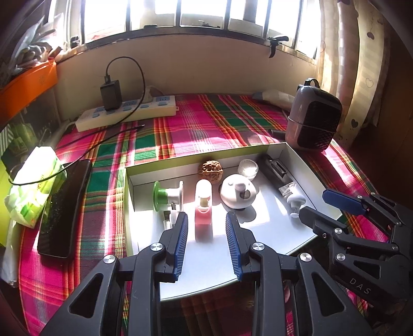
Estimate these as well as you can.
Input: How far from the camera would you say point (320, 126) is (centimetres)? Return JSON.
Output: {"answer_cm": 23.0}
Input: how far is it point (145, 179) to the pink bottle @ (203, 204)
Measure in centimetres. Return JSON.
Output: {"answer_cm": 8.3}
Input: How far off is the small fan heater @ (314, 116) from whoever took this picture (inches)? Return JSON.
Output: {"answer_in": 8.7}
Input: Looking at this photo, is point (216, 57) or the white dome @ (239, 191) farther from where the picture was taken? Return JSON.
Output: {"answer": "point (216, 57)"}
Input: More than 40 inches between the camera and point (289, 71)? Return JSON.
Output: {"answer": false}
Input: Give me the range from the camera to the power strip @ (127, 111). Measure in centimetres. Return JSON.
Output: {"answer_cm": 29.7}
